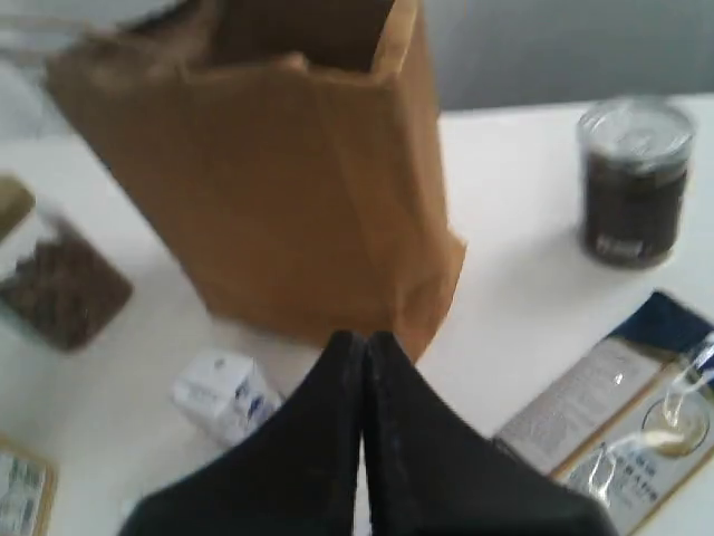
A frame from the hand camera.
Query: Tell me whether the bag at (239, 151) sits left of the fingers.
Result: yes
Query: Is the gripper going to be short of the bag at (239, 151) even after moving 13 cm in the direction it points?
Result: yes
